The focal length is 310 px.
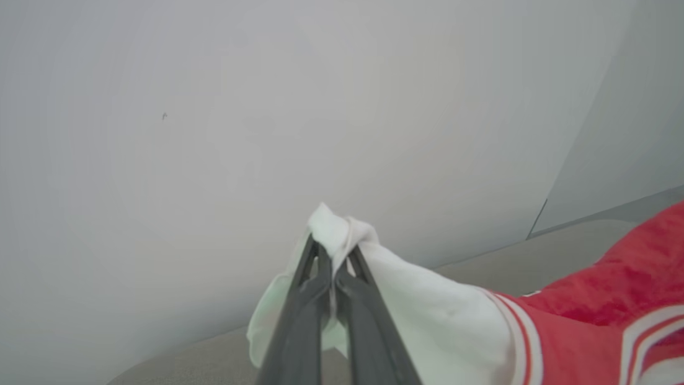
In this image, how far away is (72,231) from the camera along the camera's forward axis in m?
0.407

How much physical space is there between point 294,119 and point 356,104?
0.293 ft

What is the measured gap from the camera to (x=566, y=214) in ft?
2.629

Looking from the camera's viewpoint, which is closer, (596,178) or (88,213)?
(88,213)

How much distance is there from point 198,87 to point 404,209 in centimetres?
40.8

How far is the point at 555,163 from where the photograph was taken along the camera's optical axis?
654 millimetres

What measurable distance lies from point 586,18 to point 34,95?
0.748 meters

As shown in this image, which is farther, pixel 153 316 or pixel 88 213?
pixel 153 316

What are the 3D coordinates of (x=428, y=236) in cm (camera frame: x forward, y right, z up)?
(66.8, 18.9, -9.5)

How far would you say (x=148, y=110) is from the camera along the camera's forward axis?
0.347m

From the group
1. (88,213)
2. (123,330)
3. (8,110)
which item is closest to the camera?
(8,110)

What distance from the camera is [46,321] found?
0.477 meters

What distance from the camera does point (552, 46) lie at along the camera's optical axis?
47.1 centimetres

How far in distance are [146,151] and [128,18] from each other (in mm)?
154

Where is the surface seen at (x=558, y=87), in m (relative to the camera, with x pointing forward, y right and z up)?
(0.529, 0.379, 0.183)

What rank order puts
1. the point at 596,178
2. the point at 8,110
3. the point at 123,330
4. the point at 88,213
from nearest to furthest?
the point at 8,110
the point at 88,213
the point at 123,330
the point at 596,178

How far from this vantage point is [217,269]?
533 mm

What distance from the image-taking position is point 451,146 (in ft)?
1.741

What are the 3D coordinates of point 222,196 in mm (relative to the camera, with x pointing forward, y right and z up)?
(448, -179, -6)

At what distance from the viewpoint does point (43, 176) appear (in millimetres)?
352

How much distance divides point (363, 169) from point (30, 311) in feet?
1.945

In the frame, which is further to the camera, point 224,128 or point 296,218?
point 296,218

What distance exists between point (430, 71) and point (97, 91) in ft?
1.373
